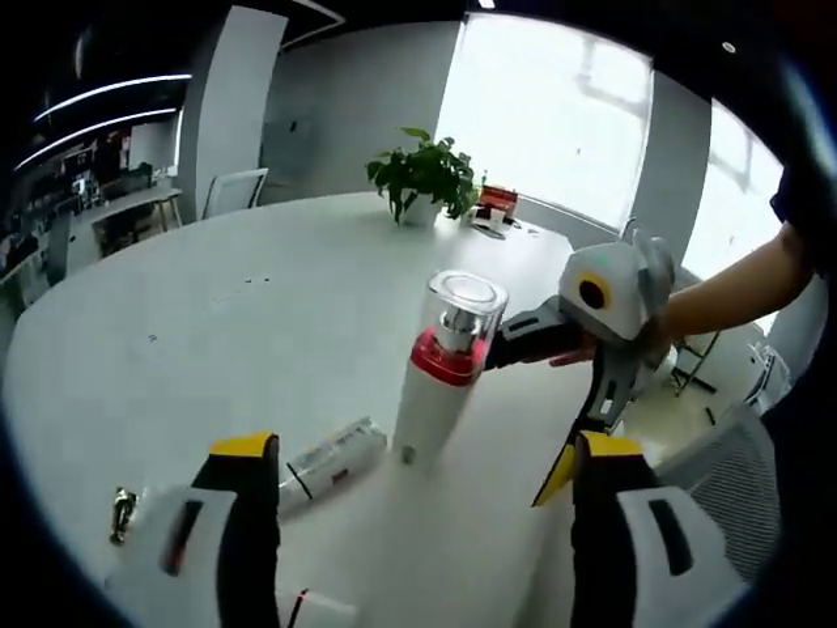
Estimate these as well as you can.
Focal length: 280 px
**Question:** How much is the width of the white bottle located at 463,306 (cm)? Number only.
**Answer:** 4

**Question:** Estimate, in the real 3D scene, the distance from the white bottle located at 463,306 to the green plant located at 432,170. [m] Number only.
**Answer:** 0.79

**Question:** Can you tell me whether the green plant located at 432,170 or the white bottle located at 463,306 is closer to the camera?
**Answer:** white bottle

